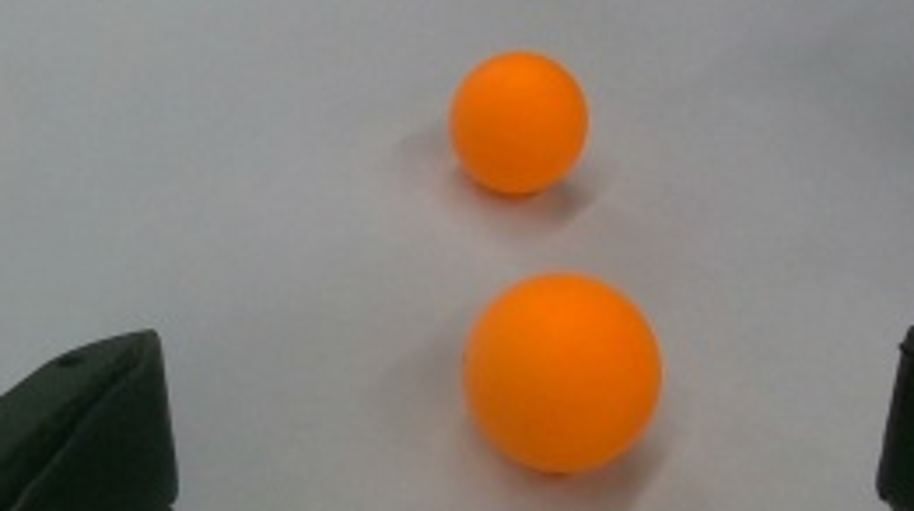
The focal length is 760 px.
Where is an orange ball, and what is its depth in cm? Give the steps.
Location: (565, 348)
Edge pixels: (464, 372), (660, 372)
Apparent span = 660 - 464 = 196 px
Physical span ≈ 3.8 cm
Depth = focal length * physical span / apparent span = 760 * 3.8 / 196 = 14.7 cm
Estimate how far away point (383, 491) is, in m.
0.157
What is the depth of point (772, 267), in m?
0.221
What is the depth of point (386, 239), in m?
0.212
